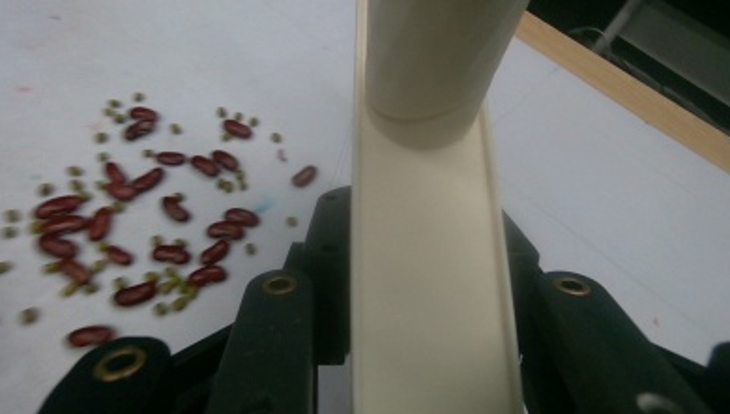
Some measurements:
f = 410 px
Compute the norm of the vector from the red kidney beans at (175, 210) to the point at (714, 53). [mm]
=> 1593 mm
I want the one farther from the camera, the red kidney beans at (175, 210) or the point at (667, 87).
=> the point at (667, 87)
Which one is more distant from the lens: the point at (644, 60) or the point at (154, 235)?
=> the point at (644, 60)
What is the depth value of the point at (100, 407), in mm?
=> 52 mm
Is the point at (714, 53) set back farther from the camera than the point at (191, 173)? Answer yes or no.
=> yes
